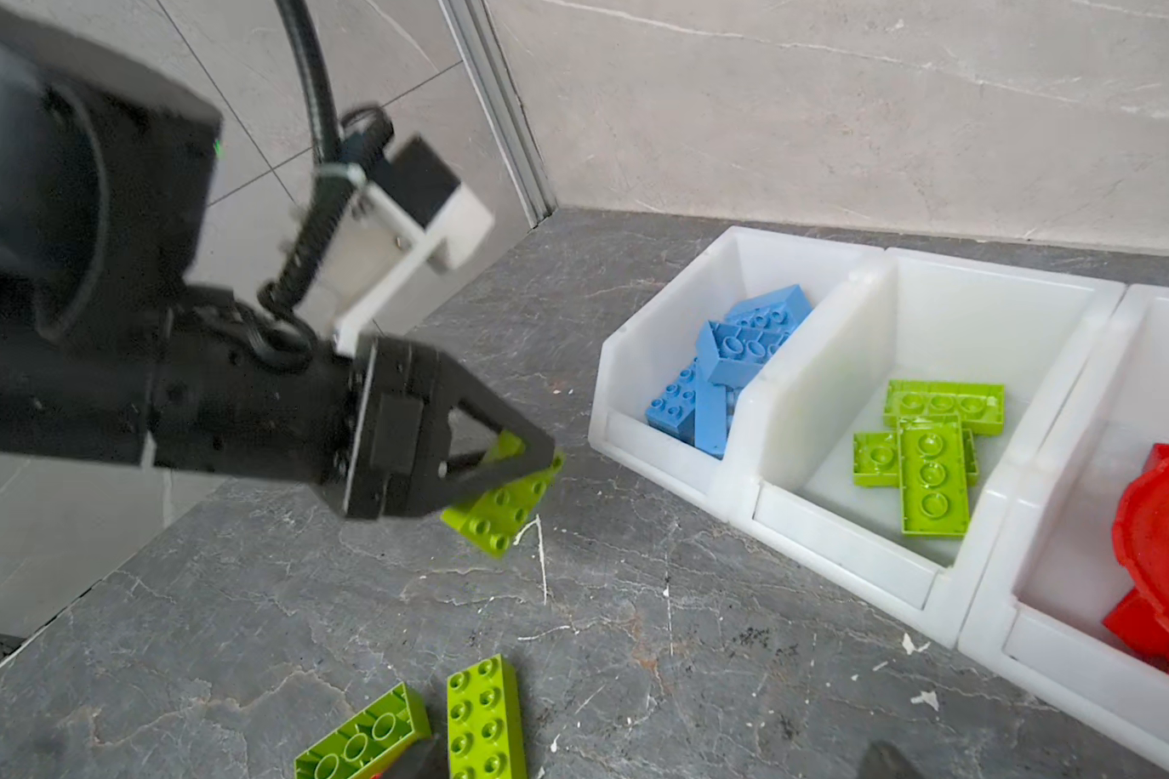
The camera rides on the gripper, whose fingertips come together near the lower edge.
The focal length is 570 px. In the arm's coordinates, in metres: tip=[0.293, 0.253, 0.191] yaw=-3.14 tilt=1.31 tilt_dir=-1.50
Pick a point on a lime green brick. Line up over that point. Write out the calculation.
Lime green brick: pixel (487, 519)
Where the gripper would land: below the image
Offset right in the image: about -0.107 m
Offset up in the image: about 0.149 m
Image right, in the arm's axes = (cos(yaw), sin(yaw)) = (cos(-3.14), sin(-3.14)) = (-1.000, -0.002)
Image up, in the arm's axes = (-sin(yaw), cos(yaw)) = (0.002, -1.000)
Move = offset right * image right + offset up * image up = -0.107 * (-1.000, -0.002) + 0.149 * (0.002, -1.000) = (0.107, -0.149) m
Target = tip + move = (0.293, 0.253) + (0.107, -0.149) = (0.400, 0.104) m
Length of the move = sqrt(0.107^2 + (-0.149)^2) = 0.183 m
Lined up to begin with (within 0.02 m)? 0.183 >= 0.02, so no
